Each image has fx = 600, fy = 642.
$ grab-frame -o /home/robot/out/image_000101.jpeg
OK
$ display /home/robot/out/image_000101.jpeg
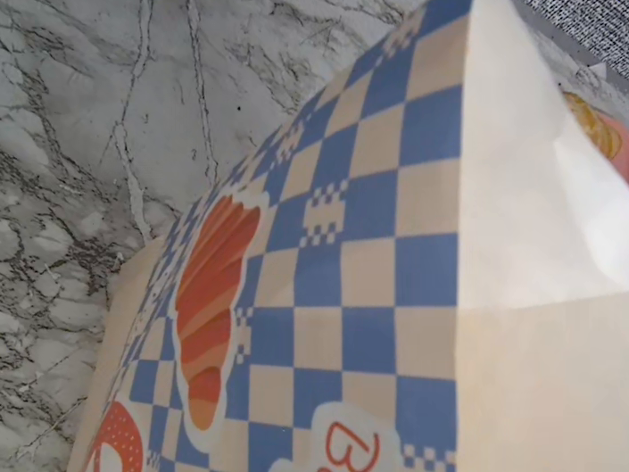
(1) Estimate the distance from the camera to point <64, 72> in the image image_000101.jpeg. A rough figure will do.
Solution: Roughly 339 mm.
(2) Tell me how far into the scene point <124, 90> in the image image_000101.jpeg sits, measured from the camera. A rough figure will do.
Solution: Roughly 357 mm.
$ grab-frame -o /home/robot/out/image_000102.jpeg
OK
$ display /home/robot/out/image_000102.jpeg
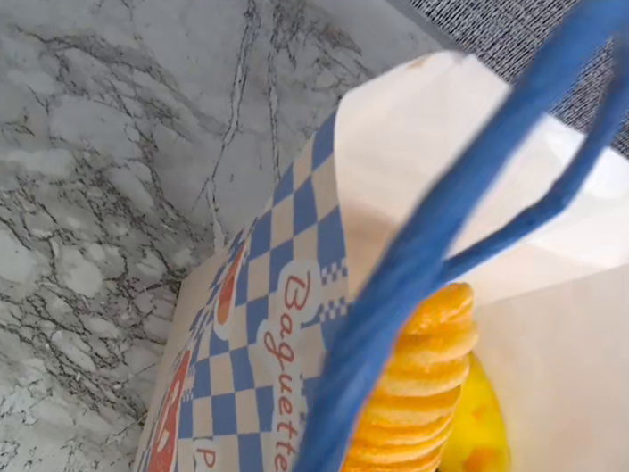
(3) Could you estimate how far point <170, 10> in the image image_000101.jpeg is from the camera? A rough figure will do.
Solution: Roughly 384 mm.
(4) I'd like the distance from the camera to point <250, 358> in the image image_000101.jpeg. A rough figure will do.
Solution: Roughly 125 mm.
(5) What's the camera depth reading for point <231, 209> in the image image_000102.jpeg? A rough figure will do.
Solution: Roughly 425 mm.
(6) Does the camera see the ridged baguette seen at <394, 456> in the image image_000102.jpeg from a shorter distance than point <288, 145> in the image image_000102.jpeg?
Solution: Yes.
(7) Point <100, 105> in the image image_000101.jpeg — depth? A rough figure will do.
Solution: Roughly 347 mm.
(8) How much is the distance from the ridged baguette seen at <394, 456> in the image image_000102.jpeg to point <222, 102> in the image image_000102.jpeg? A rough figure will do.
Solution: Roughly 285 mm.
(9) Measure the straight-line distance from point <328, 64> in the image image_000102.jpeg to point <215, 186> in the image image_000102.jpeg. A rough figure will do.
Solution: Roughly 151 mm.
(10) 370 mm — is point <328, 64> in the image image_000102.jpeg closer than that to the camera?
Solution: No.
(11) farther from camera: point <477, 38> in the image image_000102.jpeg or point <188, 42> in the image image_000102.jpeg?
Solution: Point <477, 38> in the image image_000102.jpeg.
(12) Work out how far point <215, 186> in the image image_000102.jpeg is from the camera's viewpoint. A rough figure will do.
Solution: Roughly 423 mm.
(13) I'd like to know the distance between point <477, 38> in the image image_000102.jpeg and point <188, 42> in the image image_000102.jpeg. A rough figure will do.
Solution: Roughly 305 mm.
